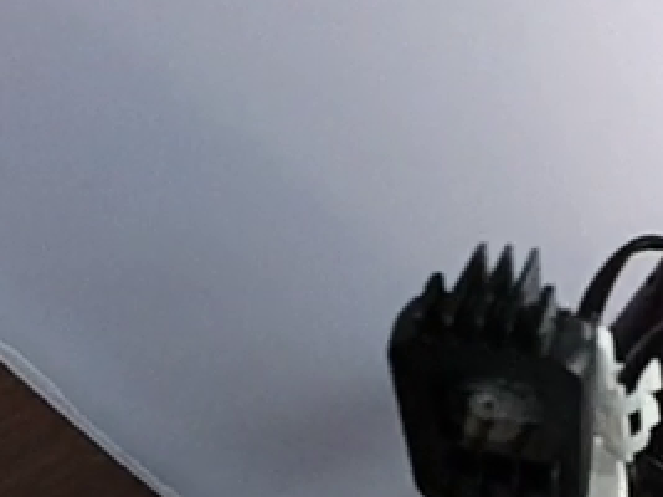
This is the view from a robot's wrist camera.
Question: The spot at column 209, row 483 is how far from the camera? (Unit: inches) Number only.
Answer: 31.6

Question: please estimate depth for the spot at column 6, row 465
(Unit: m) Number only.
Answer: 0.653

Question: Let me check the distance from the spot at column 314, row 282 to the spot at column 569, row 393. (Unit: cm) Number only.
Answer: 61.9

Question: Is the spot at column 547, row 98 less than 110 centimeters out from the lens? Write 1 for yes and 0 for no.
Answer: 1

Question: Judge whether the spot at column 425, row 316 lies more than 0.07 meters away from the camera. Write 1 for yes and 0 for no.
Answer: 1

